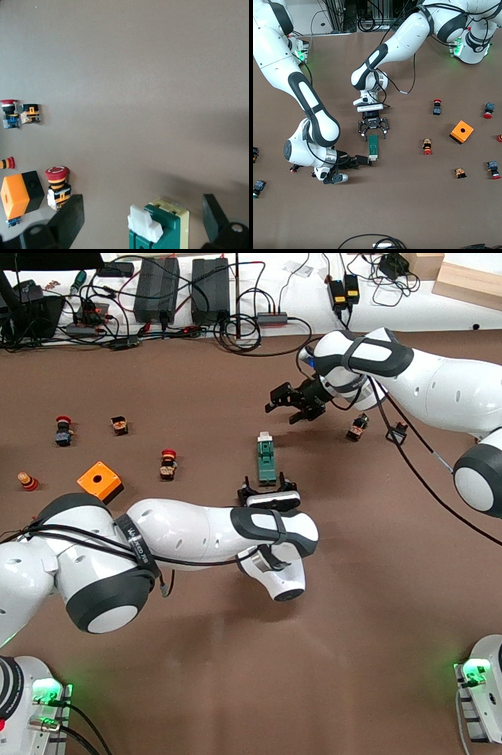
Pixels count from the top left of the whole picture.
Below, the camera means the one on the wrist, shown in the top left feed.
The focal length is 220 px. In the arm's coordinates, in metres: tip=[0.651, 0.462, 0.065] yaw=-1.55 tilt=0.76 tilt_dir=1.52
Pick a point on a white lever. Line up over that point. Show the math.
White lever: pixel (145, 223)
Where the gripper would land: (196, 180)
Offset right in the image ≈ -0.022 m
Offset up in the image ≈ -0.033 m
Image right, in the arm's axes = (cos(yaw), sin(yaw)) = (cos(-1.55), sin(-1.55)) = (0.021, -1.000)
Image up, in the arm's axes = (-sin(yaw), cos(yaw)) = (1.000, 0.021)
Move = offset right × image right + offset up × image up = -0.022 × (0.021, -1.000) + (-0.033) × (1.000, 0.021) = (-0.033, 0.021) m
Target = tip + move = (0.651, 0.462) + (-0.033, 0.021) = (0.618, 0.483) m
Distance to move = √((-0.033)² + 0.021²) = 0.039 m
Lined up already (within 0.02 m)? 0.039 ≥ 0.02, so no
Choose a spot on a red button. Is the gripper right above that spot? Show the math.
Red button: pixel (58, 185)
Where the gripper would land: (196, 180)
Offset right in the image ≈ -0.277 m
Offset up in the image ≈ -0.064 m
Image right, in the arm's axes = (cos(yaw), sin(yaw)) = (cos(-1.55), sin(-1.55)) = (0.021, -1.000)
Image up, in the arm's axes = (-sin(yaw), cos(yaw)) = (1.000, 0.021)
Move = offset right × image right + offset up × image up = -0.277 × (0.021, -1.000) + (-0.064) × (1.000, 0.021) = (-0.070, 0.276) m
Target = tip + move = (0.651, 0.462) + (-0.070, 0.276) = (0.581, 0.738) m
Distance to move = √((-0.070)² + 0.276²) = 0.285 m
Lined up (within 0.02 m)? 0.285 ≥ 0.02, so no
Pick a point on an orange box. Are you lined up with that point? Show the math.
Orange box: pixel (19, 194)
Where the gripper would land: (196, 180)
Offset right in the image ≈ -0.419 m
Offset up in the image ≈ -0.108 m
Image right, in the arm's axes = (cos(yaw), sin(yaw)) = (cos(-1.55), sin(-1.55)) = (0.021, -1.000)
Image up, in the arm's axes = (-sin(yaw), cos(yaw)) = (1.000, 0.021)
Move = offset right × image right + offset up × image up = -0.419 × (0.021, -1.000) + (-0.108) × (1.000, 0.021) = (-0.117, 0.417) m
Target = tip + move = (0.651, 0.462) + (-0.117, 0.417) = (0.534, 0.879) m
Distance to move = √((-0.117)² + 0.417²) = 0.433 m
Lined up (within 0.02 m)? 0.433 ≥ 0.02, so no
